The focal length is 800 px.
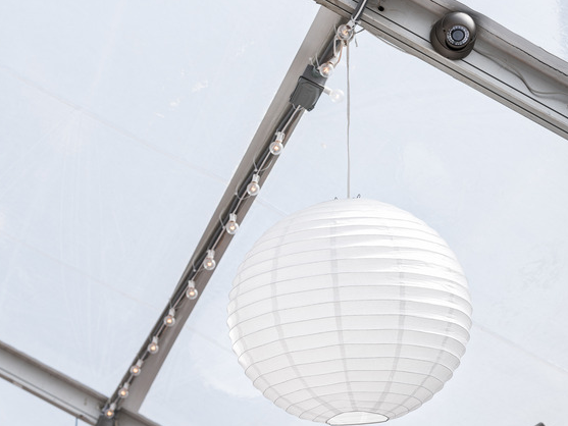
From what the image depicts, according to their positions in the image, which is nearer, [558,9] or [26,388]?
[558,9]

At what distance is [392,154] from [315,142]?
0.90ft

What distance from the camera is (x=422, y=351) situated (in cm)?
157

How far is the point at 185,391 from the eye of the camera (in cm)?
384

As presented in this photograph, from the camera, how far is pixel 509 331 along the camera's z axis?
9.54ft

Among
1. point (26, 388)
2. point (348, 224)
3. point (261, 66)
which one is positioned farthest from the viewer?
point (26, 388)

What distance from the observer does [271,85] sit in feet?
8.80

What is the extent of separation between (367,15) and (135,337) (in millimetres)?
2158

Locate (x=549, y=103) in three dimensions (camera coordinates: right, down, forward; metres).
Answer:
(0.76, -0.32, 2.29)

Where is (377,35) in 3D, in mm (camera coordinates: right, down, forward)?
(269, -509, 2294)

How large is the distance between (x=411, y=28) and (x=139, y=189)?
138cm

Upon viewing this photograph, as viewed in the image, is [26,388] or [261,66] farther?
[26,388]

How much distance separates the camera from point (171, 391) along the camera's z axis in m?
3.89

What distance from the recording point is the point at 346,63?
2557mm

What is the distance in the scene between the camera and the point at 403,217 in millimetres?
1669

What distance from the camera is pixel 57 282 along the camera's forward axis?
3.73 m

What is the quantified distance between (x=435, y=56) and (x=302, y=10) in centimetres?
47

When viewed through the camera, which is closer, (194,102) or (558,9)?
(558,9)

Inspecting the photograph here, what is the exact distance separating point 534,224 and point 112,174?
5.27 feet

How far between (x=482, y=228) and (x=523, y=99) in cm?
60

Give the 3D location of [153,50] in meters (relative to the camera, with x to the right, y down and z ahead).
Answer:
(-0.44, -0.55, 2.72)

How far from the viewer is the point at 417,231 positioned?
5.37 ft

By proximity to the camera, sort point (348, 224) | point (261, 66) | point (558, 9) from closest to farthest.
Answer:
point (348, 224) → point (558, 9) → point (261, 66)
